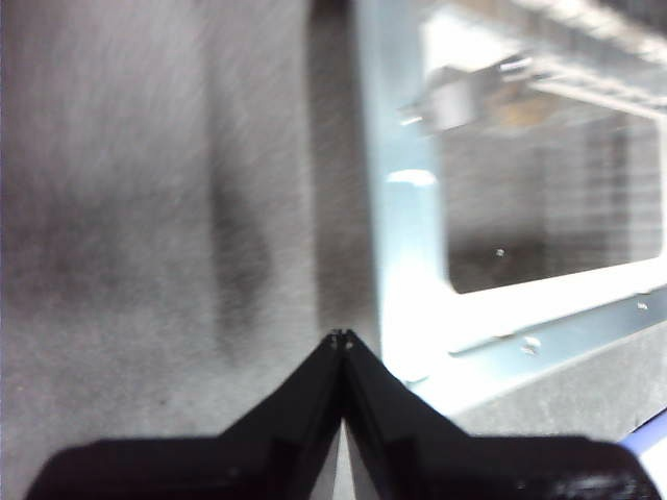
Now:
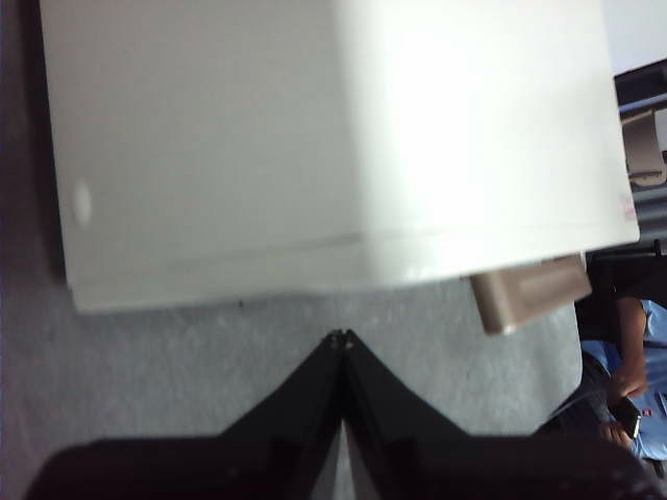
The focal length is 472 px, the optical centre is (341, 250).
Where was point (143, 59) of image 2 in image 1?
out of view
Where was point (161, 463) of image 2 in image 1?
on the gripper
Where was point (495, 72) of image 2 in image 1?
out of view
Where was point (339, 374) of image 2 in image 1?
on the gripper
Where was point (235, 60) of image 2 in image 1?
out of view
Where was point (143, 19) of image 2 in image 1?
out of view
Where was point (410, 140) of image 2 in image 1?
out of view
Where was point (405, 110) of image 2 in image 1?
out of view
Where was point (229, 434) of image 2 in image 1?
on the gripper
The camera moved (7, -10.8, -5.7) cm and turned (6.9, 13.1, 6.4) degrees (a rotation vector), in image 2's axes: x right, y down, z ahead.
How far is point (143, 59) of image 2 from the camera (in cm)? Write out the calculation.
Match in image 1: out of view, so can't triangulate
Estimated depth ≈ 15.7 cm
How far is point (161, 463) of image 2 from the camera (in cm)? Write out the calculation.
Match in image 1: it moves with the camera, so can't triangulate
Estimated depth ≈ 5.4 cm
